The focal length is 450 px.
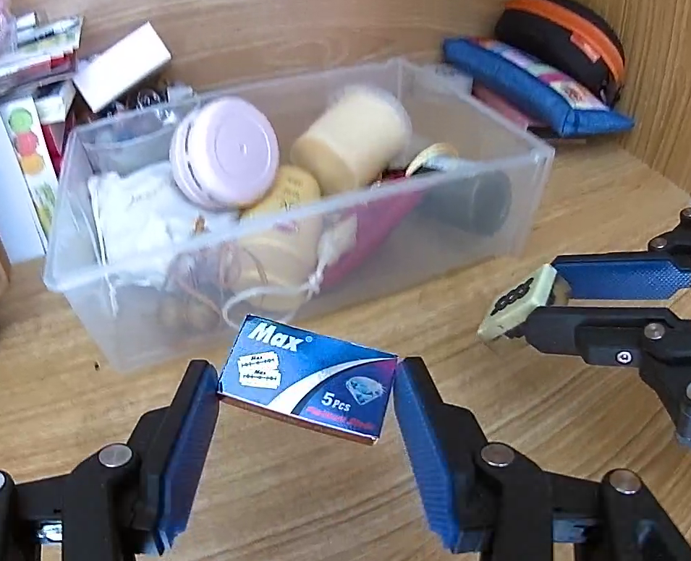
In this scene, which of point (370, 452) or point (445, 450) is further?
point (370, 452)

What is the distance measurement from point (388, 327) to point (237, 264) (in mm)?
89

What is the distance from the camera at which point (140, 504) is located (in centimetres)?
6.7

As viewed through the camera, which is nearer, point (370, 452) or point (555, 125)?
point (370, 452)

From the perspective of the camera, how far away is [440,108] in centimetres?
29.5

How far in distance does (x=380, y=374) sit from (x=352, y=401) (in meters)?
0.011

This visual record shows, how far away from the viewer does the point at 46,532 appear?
59mm

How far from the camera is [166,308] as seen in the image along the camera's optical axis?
7.23 inches

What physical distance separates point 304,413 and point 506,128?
0.206m

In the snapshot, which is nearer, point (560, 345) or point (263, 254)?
point (560, 345)

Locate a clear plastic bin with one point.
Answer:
[454, 182]

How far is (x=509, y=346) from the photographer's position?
223mm

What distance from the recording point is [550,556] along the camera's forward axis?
0.053 metres

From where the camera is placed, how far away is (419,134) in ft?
1.101

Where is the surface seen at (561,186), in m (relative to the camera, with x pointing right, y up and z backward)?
(0.183, 0.077, -0.338)

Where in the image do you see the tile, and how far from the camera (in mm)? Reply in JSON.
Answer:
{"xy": [519, 301], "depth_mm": 158}

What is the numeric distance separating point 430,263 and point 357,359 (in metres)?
0.131

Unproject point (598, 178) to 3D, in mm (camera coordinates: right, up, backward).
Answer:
(234, 90, -354)

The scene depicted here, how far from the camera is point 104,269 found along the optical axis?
0.500 feet
